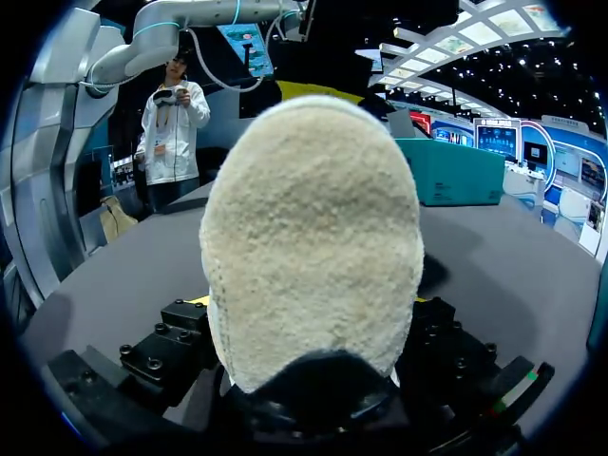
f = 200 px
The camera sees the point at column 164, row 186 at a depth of 1.1 metres.
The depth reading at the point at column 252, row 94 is 2.3 metres.
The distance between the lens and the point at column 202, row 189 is 0.6 metres.
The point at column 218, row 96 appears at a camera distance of 2.2 metres.
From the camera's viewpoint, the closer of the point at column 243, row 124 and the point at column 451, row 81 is the point at column 243, row 124.
